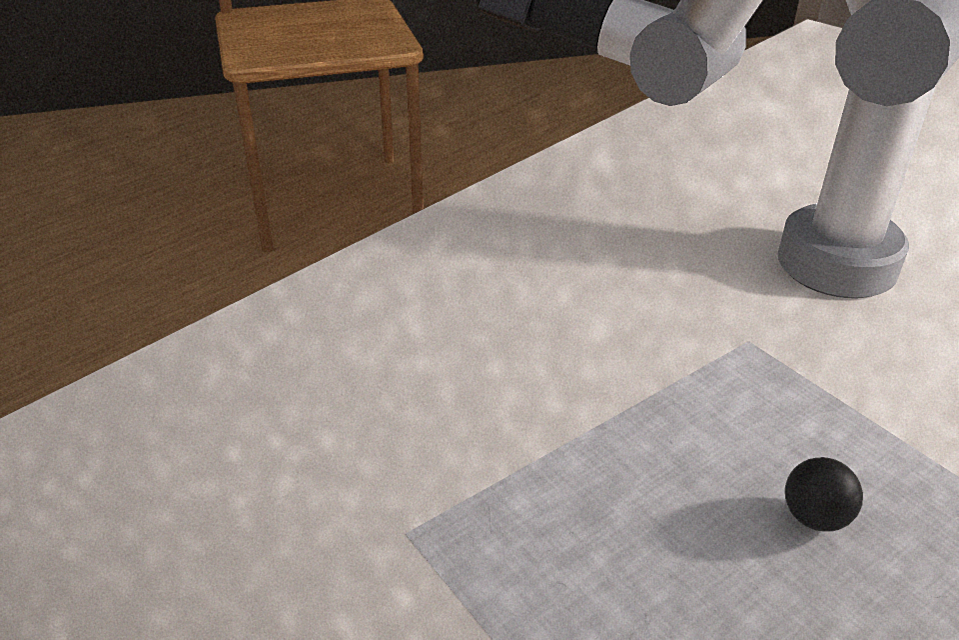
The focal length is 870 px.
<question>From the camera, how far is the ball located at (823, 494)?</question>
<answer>45.7 cm</answer>
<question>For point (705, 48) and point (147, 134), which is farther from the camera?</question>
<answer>point (147, 134)</answer>
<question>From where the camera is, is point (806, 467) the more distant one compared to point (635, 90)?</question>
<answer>no</answer>
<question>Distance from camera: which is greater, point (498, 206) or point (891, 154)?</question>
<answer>point (498, 206)</answer>
